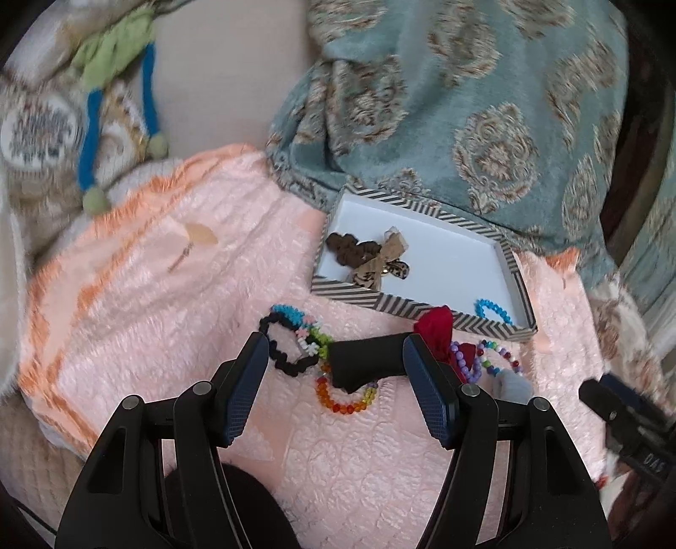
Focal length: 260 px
**Tell me the distance from the camera to pixel (299, 482). (Unit: metres)**
0.170 m.

**Estimate the camera's range to pixel (314, 137). (Unit: metres)**
0.446 m.

**Could you work out the distance between pixel (486, 169) and pixel (314, 137) (metres)?**
0.359 m.

**If you measured from the camera, would pixel (321, 154) or pixel (368, 419) be closer?**
Pixel (368, 419).

**Give the depth of pixel (486, 193) relative to the camera. (Unit: metres)**
0.465 m.

**What's the distance from my viewpoint to pixel (294, 70) (metres)?**
0.423 m.

**Checking: how far is pixel (486, 169) from my camera right now (metres)?**
0.444 m.

